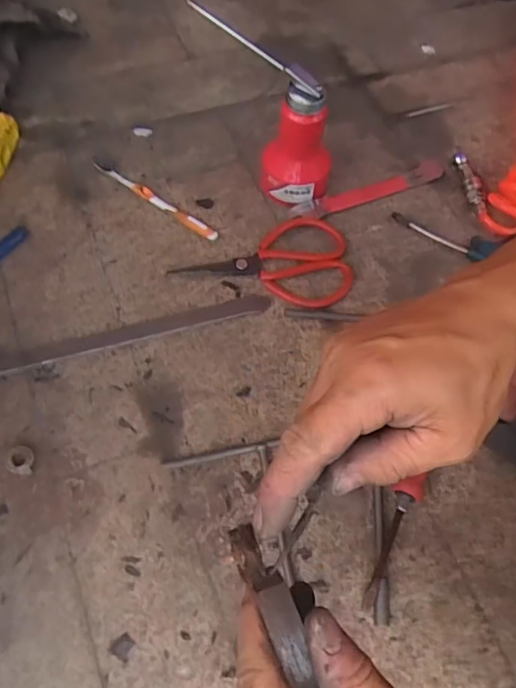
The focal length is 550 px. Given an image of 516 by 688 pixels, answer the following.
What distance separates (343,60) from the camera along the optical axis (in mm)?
706

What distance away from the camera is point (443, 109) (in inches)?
27.41

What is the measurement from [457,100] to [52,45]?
1.671ft

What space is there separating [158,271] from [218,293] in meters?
0.067

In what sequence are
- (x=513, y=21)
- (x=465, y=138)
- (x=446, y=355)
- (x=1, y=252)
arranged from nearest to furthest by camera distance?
(x=446, y=355)
(x=1, y=252)
(x=465, y=138)
(x=513, y=21)

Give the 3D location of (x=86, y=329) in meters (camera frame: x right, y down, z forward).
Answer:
(-0.170, -0.014, 0.539)

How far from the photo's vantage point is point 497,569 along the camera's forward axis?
0.463 m

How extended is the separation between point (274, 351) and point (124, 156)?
0.299 meters

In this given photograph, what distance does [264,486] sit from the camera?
0.738 feet

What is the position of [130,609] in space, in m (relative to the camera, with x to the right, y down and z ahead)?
(-0.101, 0.212, 0.435)

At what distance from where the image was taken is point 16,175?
2.019 feet

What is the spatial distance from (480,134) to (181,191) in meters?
0.380

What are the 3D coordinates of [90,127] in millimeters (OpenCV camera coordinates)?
(-200, -259, 650)

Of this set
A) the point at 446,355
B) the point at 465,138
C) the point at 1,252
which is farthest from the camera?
the point at 465,138

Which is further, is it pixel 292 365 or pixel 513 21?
pixel 513 21

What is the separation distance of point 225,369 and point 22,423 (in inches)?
7.54

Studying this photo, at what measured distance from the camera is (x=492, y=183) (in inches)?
25.05

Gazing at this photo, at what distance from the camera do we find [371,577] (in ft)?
1.494

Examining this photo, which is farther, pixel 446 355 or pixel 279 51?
pixel 279 51

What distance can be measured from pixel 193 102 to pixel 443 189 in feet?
1.046

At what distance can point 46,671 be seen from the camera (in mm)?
414

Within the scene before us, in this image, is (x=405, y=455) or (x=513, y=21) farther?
(x=513, y=21)

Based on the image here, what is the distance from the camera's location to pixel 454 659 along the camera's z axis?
429 millimetres
